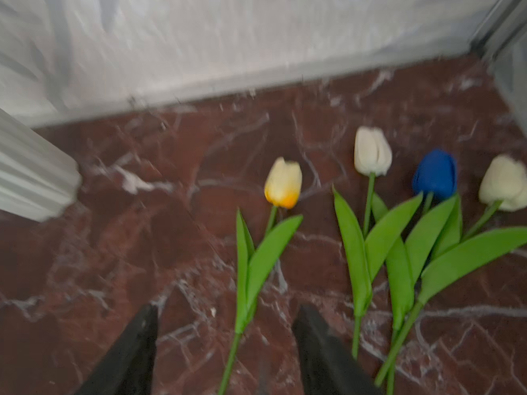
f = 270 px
- nearest to gripper (the blue tulip at (434, 177) | the cream-yellow tulip at (285, 176)): the cream-yellow tulip
